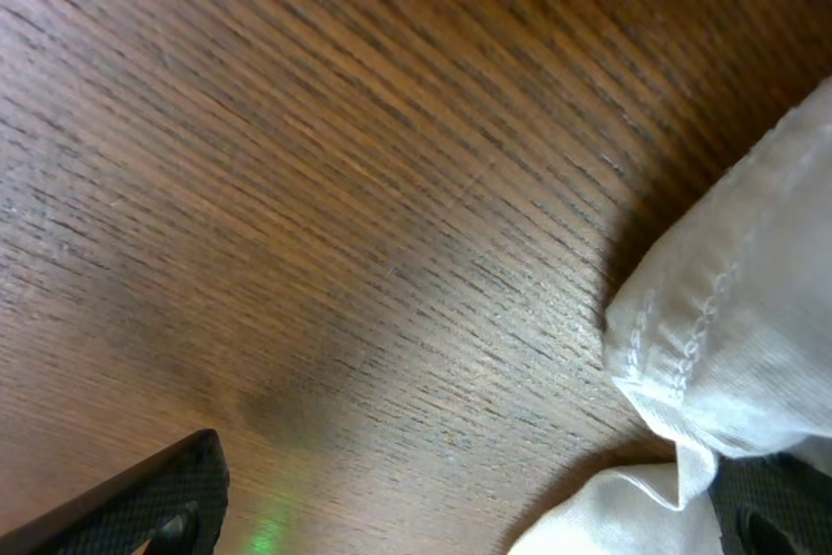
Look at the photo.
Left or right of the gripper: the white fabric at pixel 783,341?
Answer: right
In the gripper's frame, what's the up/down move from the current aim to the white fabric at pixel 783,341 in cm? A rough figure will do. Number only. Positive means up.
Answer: 3
